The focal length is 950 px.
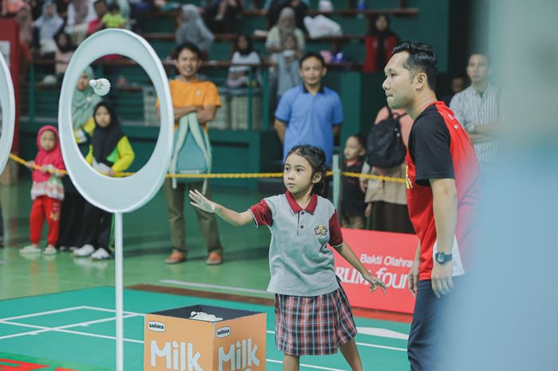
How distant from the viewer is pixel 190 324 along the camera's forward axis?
216 inches

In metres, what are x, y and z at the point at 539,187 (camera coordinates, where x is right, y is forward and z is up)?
(0.39, 1.43, 0.00)

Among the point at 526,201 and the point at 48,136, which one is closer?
the point at 526,201

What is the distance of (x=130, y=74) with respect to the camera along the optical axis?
2333 centimetres

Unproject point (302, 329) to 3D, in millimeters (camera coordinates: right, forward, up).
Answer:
(133, 5383, -819)

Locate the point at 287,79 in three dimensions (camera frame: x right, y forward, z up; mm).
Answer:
(167, 18953, 2119)

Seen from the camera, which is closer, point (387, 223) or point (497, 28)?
point (497, 28)

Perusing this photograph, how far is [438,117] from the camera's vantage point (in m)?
4.33

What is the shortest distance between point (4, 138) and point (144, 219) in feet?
33.2

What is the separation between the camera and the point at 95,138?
38.1 ft

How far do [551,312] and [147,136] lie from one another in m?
19.5

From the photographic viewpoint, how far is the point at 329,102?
10586 millimetres

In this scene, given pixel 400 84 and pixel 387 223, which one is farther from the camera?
pixel 387 223

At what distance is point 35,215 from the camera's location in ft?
39.4

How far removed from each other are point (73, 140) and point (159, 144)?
73 cm

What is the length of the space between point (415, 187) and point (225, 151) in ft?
51.0

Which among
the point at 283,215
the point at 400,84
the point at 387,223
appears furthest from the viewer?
the point at 387,223

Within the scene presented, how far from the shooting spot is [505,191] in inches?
57.1

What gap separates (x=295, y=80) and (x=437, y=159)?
14.7m

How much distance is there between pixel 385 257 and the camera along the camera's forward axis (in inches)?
356

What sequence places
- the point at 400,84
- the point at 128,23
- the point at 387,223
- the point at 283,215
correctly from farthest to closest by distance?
1. the point at 128,23
2. the point at 387,223
3. the point at 283,215
4. the point at 400,84

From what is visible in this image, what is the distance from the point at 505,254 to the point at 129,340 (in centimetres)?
646

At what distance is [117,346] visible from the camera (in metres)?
4.51
